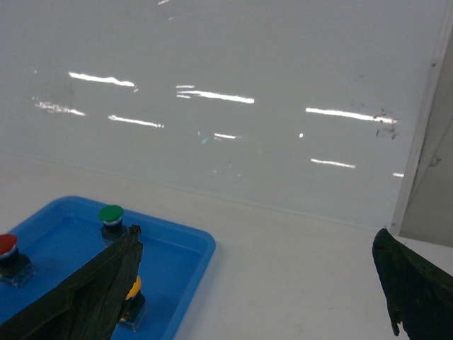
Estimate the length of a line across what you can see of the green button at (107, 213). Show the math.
Real size ≈ 3.7 cm
Endpoints: (98, 213), (122, 213)
Apparent size = 122 − 98 = 24 px
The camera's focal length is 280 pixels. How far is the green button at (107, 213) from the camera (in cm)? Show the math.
Depth = focal length × real size / apparent size = 280 × 3.7 / 24 = 43.2 cm
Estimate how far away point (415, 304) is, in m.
0.080
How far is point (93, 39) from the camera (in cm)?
64.5
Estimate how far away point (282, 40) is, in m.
0.561
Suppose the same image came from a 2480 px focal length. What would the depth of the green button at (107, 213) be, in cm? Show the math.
Depth = focal length × real size / apparent size = 2480 × 3.7 / 24 = 382.3 cm
